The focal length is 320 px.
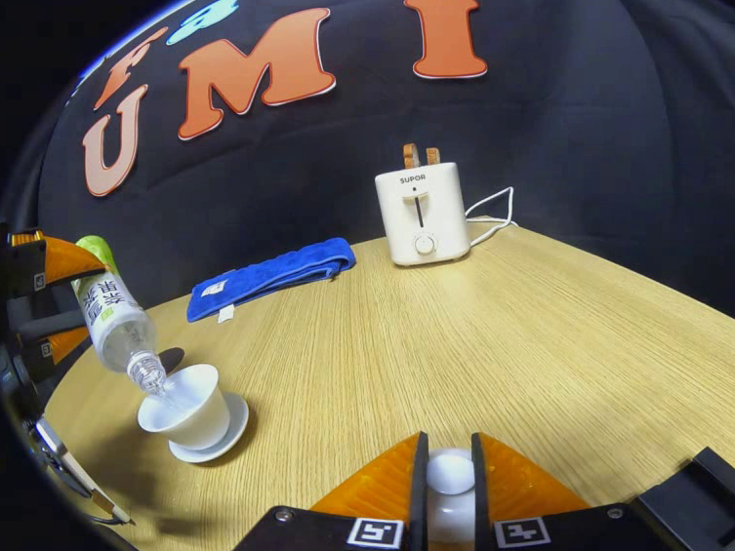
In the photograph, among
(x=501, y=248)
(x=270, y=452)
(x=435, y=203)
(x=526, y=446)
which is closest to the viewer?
(x=526, y=446)

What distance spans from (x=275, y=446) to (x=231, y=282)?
1.534ft

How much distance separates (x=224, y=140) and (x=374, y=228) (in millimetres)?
429

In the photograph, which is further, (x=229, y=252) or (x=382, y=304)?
(x=229, y=252)

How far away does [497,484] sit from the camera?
0.081 metres

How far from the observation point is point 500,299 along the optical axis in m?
0.302

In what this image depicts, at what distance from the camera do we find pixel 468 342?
0.242m

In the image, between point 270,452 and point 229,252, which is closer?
point 270,452

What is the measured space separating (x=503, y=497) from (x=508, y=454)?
32 millimetres

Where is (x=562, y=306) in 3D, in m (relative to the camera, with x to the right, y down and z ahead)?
(0.184, 0.031, 0.253)

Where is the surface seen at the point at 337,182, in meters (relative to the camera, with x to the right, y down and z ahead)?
(-0.074, -0.228, 0.655)

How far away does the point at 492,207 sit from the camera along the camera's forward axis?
0.707 metres

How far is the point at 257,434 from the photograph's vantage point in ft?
0.633

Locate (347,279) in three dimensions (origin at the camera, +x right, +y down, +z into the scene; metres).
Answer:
(-0.034, 0.007, 0.507)

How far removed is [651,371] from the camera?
5.27 inches

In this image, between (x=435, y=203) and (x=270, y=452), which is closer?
(x=270, y=452)

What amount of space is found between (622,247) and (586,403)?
659 millimetres

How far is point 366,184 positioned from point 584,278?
0.502 metres

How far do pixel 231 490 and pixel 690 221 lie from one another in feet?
3.000

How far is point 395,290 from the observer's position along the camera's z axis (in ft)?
1.327

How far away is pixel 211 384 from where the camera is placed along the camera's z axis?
190 mm

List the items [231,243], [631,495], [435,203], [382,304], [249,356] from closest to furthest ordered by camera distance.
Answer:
[631,495] → [249,356] → [382,304] → [435,203] → [231,243]

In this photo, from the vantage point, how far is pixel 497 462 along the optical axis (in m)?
0.096
